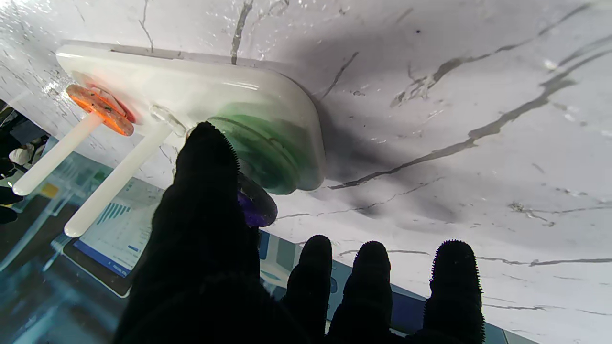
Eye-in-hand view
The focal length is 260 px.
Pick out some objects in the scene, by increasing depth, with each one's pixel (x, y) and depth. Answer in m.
- orange ring: [114, 118]; 0.186 m
- black tablet: [116, 277]; 0.618 m

